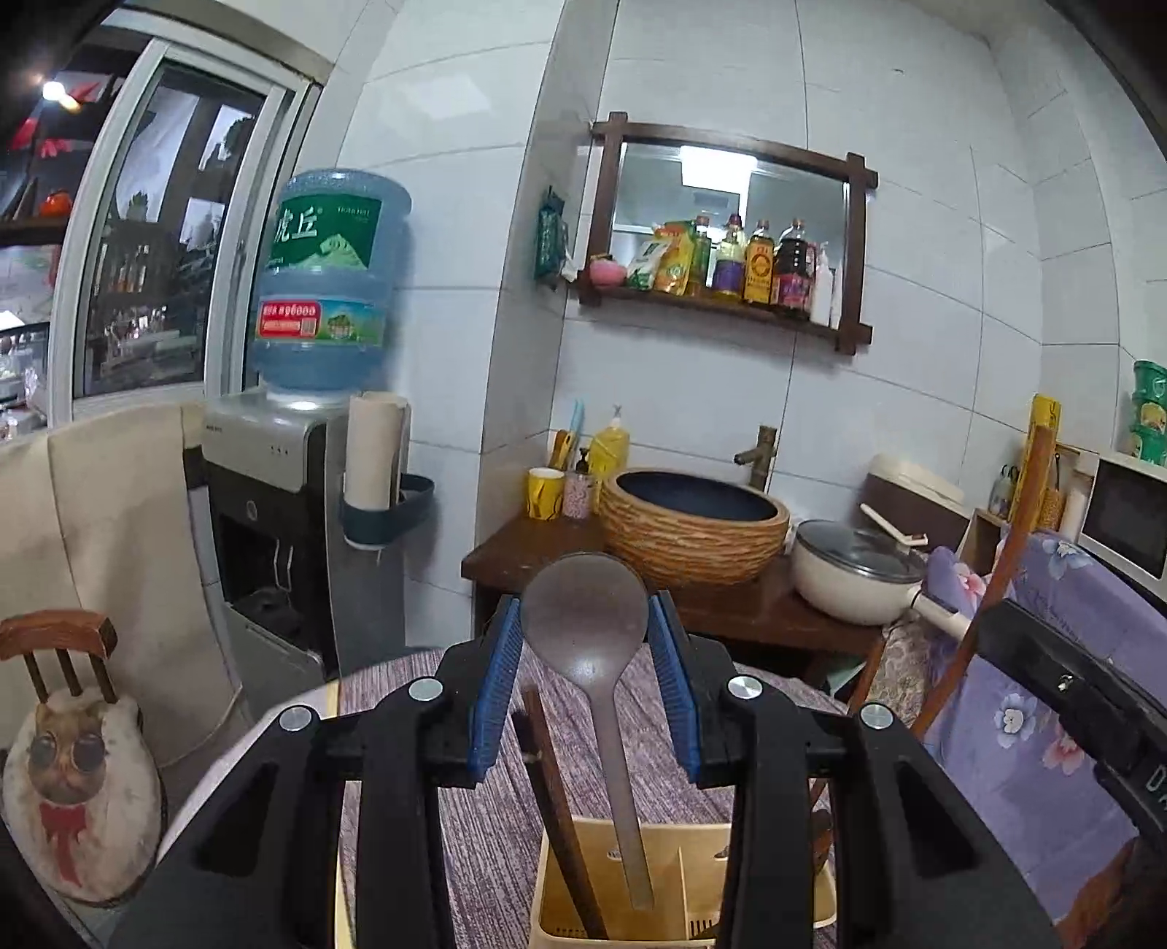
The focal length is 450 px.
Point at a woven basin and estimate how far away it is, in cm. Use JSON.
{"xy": [694, 526], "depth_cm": 70.2}
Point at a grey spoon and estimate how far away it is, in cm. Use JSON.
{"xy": [584, 606], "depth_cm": 10.9}
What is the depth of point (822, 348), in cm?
96.7
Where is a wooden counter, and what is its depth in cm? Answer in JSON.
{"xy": [766, 621], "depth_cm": 68.2}
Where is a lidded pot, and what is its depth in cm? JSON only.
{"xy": [854, 570], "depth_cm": 63.7}
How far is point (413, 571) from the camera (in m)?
0.884
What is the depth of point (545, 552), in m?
0.849
